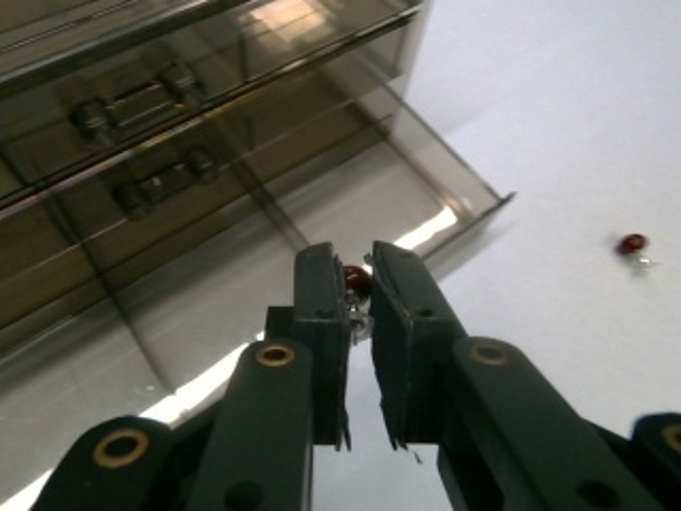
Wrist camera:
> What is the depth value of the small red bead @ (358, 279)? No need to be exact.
9 cm
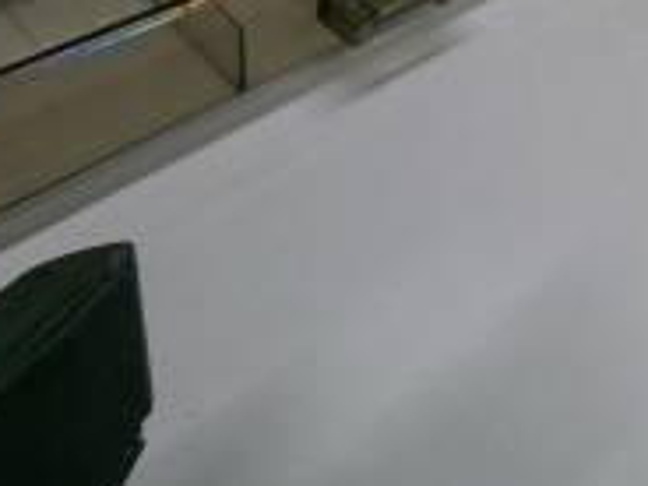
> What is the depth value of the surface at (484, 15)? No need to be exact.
19 cm
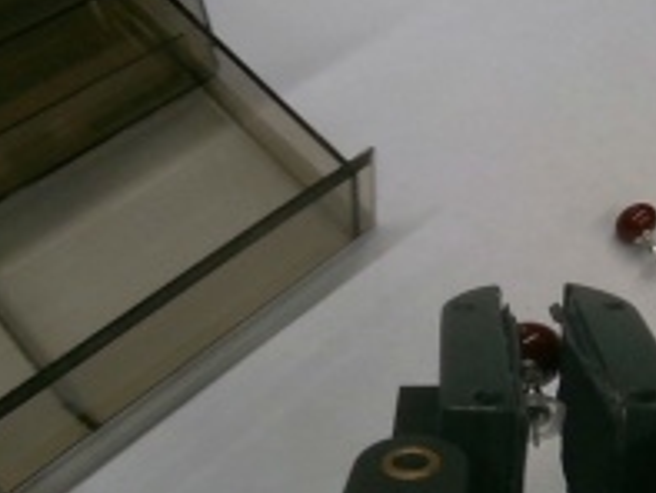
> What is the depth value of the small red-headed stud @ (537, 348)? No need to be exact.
9 cm
